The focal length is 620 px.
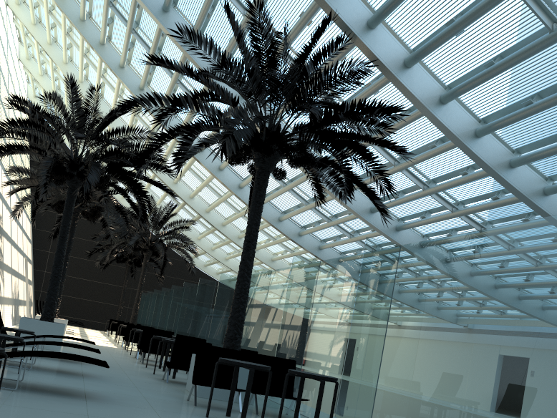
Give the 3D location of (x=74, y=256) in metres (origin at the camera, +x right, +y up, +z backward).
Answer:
(-12.69, -2.99, -39.07)

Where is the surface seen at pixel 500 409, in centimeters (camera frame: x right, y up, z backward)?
(205, -183, -551)

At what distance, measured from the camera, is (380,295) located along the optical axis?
8018 mm

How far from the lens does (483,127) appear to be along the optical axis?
12.0 meters

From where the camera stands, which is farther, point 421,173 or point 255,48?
point 421,173

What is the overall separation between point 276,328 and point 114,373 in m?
3.24

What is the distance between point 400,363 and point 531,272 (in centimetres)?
233

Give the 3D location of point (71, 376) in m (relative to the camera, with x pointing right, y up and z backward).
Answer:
(-3.26, -2.63, -9.60)

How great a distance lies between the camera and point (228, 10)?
422 inches

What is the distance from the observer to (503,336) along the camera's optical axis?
577 centimetres

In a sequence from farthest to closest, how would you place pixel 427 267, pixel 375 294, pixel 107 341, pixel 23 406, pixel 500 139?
pixel 107 341, pixel 500 139, pixel 375 294, pixel 427 267, pixel 23 406

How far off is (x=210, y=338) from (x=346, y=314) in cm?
725

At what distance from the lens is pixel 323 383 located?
308 inches

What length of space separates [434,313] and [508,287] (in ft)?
4.10

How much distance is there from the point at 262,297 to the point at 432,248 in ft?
21.4

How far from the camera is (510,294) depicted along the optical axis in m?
5.86

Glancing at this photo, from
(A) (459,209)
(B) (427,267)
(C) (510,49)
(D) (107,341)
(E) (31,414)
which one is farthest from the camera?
(D) (107,341)

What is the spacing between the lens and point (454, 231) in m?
17.2

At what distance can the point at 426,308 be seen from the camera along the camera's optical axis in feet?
23.6

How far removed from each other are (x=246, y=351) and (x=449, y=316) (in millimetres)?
5975

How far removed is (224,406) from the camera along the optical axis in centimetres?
926

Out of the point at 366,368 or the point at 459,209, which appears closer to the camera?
the point at 366,368

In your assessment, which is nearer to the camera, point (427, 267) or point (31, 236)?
point (427, 267)
